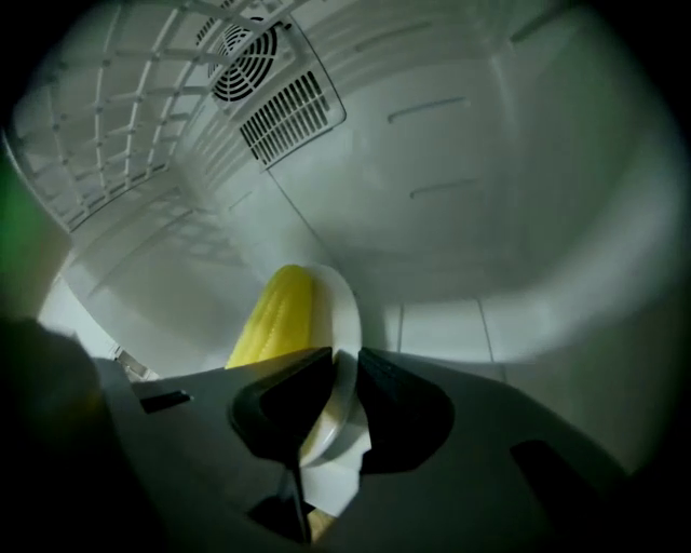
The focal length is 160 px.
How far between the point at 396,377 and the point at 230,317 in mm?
242

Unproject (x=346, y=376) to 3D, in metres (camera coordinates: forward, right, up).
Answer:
(0.102, 0.000, -0.071)

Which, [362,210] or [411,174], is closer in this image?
[411,174]

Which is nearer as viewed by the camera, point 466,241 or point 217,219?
point 466,241

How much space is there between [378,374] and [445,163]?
14.3 centimetres

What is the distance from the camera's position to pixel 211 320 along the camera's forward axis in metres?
0.185

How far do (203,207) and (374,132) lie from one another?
0.781 ft

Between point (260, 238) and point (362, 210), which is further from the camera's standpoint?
point (260, 238)

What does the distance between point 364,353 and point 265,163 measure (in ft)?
0.599

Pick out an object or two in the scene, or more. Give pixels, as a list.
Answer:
- vent grille (287, 118)

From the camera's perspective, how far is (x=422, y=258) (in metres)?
0.146

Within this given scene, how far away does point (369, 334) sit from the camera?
5.17 inches

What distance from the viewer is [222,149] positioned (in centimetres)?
12.5

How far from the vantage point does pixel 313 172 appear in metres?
0.128

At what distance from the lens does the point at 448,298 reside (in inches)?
4.86

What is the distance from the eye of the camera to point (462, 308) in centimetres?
11.2

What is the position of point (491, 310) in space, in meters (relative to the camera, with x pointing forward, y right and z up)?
(0.098, 0.111, -0.028)

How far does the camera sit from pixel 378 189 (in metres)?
0.123
